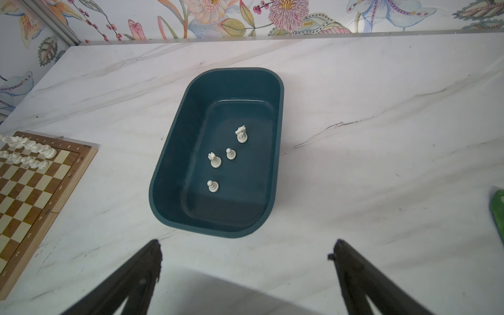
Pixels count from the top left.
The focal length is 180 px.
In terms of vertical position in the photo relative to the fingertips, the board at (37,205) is further up.
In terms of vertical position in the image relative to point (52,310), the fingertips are further up.
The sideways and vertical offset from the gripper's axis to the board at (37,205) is 357 millimeters to the left and 131 millimeters down.
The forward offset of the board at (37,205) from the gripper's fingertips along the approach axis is 172 millimeters.
